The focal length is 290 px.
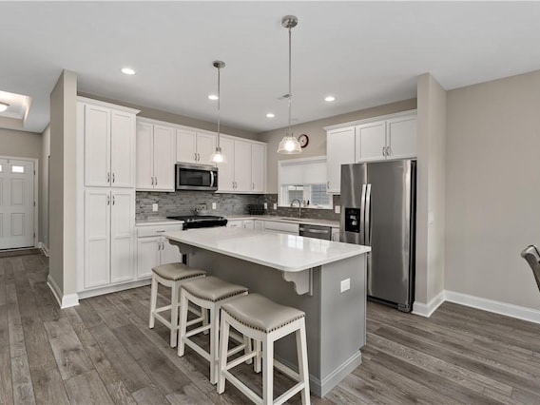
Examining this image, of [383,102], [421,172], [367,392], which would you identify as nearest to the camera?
[367,392]

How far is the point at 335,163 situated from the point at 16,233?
276 inches

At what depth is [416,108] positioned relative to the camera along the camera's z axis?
12.0 feet

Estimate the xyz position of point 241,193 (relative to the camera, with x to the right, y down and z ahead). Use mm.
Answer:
(-569, -185, 5963)

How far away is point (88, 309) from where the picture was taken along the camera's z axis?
3318mm

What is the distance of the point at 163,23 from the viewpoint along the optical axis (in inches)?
93.5

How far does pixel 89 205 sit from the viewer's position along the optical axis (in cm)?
360

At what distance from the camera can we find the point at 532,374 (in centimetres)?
216

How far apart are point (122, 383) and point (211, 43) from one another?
112 inches

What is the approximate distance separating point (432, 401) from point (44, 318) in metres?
3.59

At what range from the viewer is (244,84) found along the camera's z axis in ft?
12.0

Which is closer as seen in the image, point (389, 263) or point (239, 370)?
point (239, 370)

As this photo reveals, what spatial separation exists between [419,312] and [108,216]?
394 centimetres

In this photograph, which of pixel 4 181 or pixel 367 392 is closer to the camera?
pixel 367 392

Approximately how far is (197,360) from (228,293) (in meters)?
0.67

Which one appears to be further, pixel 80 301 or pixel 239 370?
pixel 80 301

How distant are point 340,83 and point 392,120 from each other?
89 cm

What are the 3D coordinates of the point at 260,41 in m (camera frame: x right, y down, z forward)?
(-0.08, -1.45, 2.62)

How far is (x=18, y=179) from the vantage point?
6468 millimetres

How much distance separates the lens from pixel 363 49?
277cm

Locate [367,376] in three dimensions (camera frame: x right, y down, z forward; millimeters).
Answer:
(721, 1282, 2147)

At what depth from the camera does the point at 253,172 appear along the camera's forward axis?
595 centimetres

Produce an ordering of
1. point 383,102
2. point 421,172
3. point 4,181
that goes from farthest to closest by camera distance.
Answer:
point 4,181, point 383,102, point 421,172
